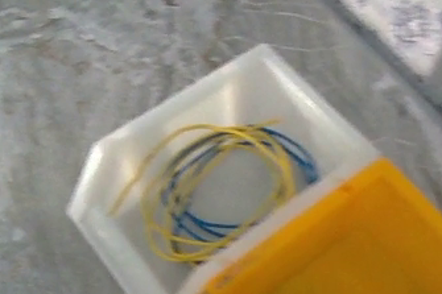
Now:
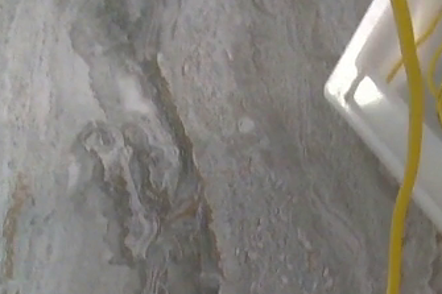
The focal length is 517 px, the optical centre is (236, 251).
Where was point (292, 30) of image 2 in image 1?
[58, 160]
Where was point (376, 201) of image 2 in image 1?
[112, 293]
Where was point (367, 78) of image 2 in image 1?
[93, 208]
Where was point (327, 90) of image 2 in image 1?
[69, 214]
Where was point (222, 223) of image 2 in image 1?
out of view
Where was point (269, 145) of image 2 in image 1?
[35, 251]
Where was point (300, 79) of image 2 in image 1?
[62, 199]
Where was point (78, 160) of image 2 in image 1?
out of view
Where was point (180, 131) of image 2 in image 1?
out of view
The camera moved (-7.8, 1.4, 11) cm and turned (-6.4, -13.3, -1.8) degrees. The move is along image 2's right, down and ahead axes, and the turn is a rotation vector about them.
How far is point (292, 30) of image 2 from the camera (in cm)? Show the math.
In image 1: (58, 160)
Lens distortion: small
Without the rotation = (58, 160) rotated by (6.4, 13.3, 1.8) degrees = (185, 101)
Shift in x = 185 − 292 = -107 px
Pixels from centre = 185 − 236 = -51 px
Depth = (focal length × move right − pixels from centre × move ahead) / shift = (517 × (-7.8) − (-51) × 11) / (-107) = (-4032.6 − (-561)) / (-107) = -3471.6 / (-107) = 32.4 cm
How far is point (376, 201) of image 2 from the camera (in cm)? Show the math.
In image 1: (112, 293)
Lens distortion: small
Without the rotation = (112, 293) rotated by (6.4, 13.3, 1.8) degrees = (234, 233)
Shift in x = 234 − 376 = -142 px
Pixels from centre = 234 − 236 = -2 px
Depth = (focal length × move right − pixels from centre × move ahead) / shift = (517 × (-7.8) − (-2) × 11) / (-142) = (-4032.6 − (-22)) / (-142) = -4010.6 / (-142) = 28.2 cm
